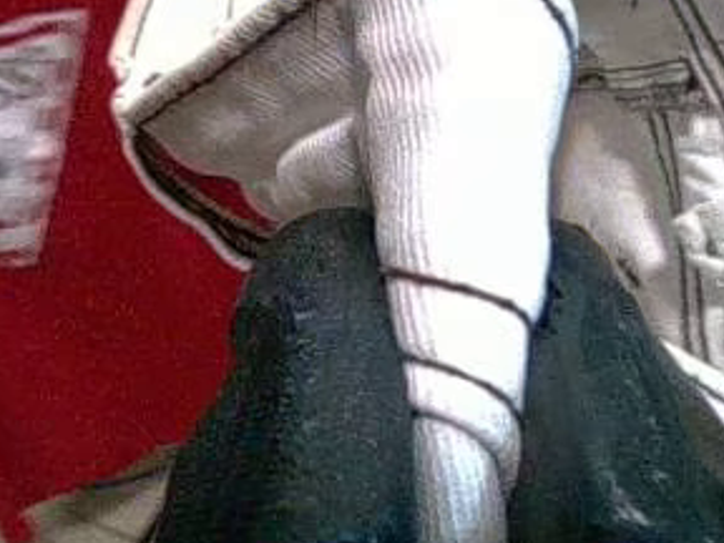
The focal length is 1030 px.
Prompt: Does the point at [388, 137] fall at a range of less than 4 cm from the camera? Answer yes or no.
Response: no

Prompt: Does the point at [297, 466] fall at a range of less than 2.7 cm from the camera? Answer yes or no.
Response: no

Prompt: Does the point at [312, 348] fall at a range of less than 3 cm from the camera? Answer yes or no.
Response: no

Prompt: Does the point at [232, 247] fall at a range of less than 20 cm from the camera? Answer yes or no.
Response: yes

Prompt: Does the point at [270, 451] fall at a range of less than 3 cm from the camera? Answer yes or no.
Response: no

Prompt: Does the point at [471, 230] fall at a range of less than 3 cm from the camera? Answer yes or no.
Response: no

